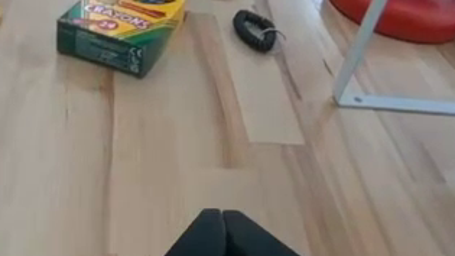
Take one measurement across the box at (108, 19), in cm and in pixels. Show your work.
Physical span ≈ 8.0 cm
Opposite edges: (70, 8), (168, 38)
Span in pixels = √((168 - 70)² + (38 - 8)²) = 102 px
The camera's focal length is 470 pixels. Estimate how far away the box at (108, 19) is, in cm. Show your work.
Depth = focal length · physical span / span in pixels = 470 · 8.0 / 102 = 36.9 cm
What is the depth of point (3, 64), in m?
0.345
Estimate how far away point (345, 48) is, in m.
0.443
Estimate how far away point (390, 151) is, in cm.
34.1
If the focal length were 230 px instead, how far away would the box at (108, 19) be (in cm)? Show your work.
Depth = focal length · physical span / span in pixels = 230 · 8.0 / 102 = 18.0 cm
